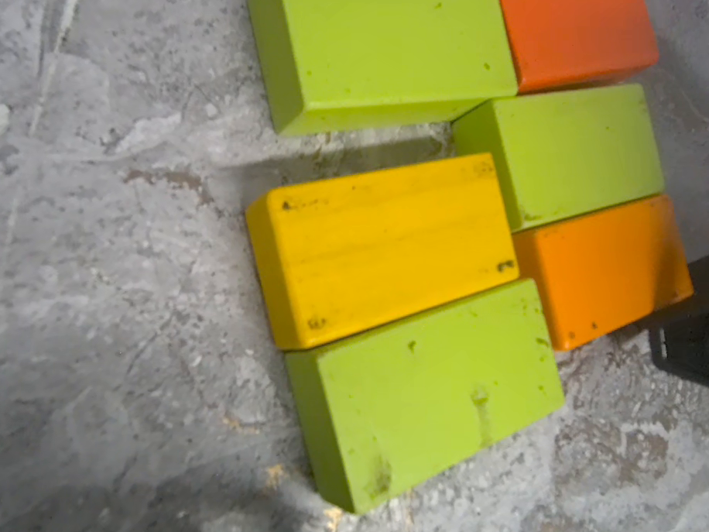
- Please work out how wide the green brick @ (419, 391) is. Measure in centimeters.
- The width across the green brick @ (419, 391) works out to 3cm.
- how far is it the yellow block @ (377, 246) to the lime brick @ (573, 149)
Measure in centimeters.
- The yellow block @ (377, 246) and the lime brick @ (573, 149) are 6cm apart.
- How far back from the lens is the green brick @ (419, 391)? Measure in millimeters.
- In camera coordinates, the green brick @ (419, 391) has a depth of 101mm.
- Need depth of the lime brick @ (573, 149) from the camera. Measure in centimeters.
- The z-distance from the camera to the lime brick @ (573, 149) is 13cm.
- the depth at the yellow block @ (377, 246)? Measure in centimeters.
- The distance from the camera to the yellow block @ (377, 246) is 10cm.
